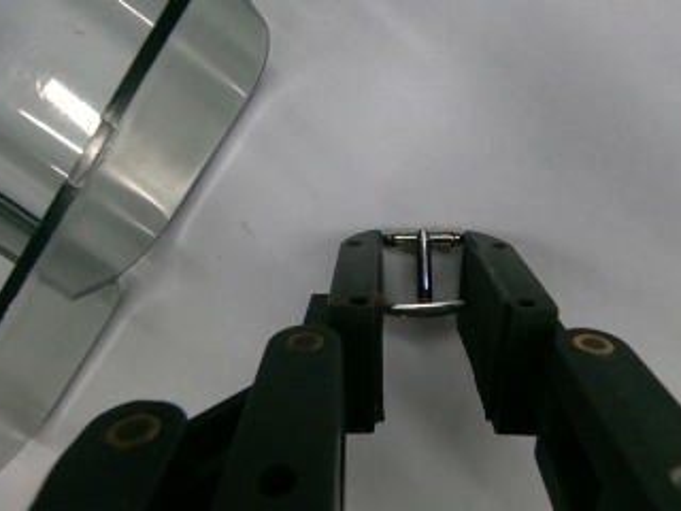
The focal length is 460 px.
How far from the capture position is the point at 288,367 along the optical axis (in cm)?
6.5

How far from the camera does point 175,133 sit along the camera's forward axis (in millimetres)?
106

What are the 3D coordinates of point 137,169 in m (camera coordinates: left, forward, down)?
(0.045, 0.108, -0.019)

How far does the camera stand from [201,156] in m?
0.106

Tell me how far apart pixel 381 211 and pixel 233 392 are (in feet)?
0.192

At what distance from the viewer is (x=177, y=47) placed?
102mm

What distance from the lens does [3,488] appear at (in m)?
0.129

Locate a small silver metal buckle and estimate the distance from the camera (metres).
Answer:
(422,269), 0.095 metres

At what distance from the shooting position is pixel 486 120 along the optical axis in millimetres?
99

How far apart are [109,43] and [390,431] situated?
4.34 inches

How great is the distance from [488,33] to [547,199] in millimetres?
38

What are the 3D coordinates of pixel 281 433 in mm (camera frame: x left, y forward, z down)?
(7, 54, 21)

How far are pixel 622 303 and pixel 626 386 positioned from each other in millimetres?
56

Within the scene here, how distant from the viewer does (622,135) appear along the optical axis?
0.318 feet

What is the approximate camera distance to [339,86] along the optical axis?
100mm
